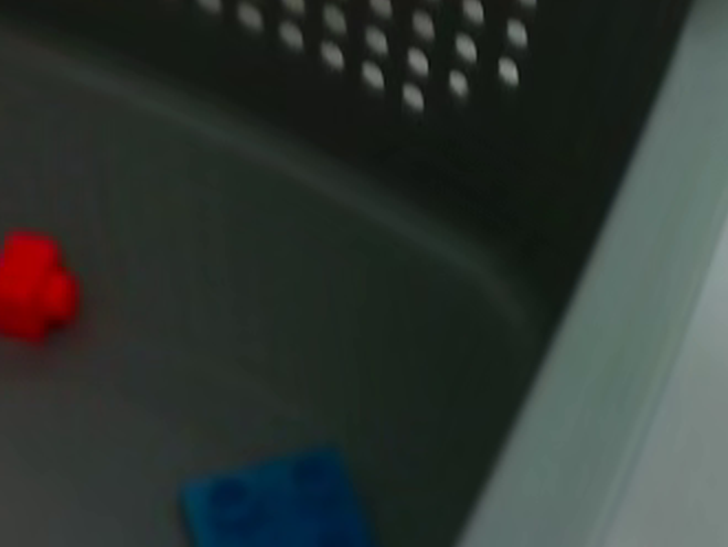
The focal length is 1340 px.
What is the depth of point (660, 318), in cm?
12.2
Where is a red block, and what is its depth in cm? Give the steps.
Position in the image: (29, 281)
Edges: (29, 232), (29, 340)
Apparent size = 340 - 232 = 108 px
Actual size ≈ 2.2 cm
Depth = focal length · actual size / apparent size = 1340 · 2.2 / 108 = 27.3 cm
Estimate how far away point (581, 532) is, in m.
0.109
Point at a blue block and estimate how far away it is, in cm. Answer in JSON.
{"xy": [285, 541], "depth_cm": 26.0}
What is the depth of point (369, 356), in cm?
29.2
